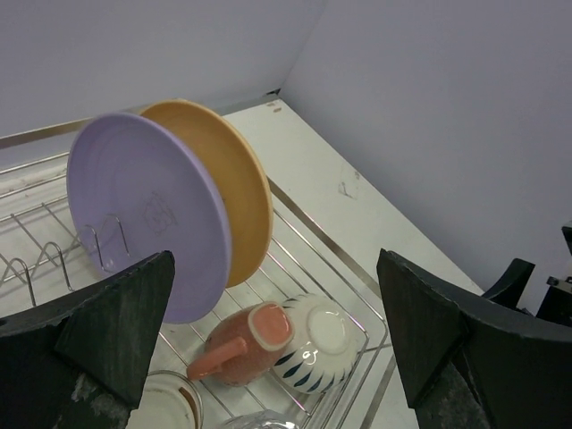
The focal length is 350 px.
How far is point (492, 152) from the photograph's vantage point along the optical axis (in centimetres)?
65.1

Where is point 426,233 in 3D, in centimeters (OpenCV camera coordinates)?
(30.4, 3.7, 78.3)

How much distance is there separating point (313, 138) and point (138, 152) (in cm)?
50.8

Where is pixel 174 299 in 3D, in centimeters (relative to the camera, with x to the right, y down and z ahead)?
(-11.1, 7.8, 32.9)

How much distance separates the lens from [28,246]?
358 mm

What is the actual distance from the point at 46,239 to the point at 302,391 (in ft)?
1.051

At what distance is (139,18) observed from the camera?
400 millimetres

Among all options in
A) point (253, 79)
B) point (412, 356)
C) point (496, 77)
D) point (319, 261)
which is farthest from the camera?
point (253, 79)

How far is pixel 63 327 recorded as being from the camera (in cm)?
7.7

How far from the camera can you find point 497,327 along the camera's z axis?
6.8 centimetres

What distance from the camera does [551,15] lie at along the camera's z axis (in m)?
0.536

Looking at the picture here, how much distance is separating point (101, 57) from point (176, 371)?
1.185 feet

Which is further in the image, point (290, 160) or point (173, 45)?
point (290, 160)

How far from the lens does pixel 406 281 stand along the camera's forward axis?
0.115 meters

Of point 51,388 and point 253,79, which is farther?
point 253,79

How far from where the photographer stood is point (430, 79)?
2.165 ft

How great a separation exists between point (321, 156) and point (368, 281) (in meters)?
0.378

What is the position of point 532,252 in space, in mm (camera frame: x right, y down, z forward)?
(476, 70, 682)

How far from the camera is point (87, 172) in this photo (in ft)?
1.092

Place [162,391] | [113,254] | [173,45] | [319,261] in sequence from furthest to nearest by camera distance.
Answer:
1. [319,261]
2. [173,45]
3. [113,254]
4. [162,391]

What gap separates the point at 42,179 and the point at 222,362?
1.005 ft

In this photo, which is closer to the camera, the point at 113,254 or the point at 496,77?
the point at 113,254

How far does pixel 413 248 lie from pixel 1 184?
0.650m
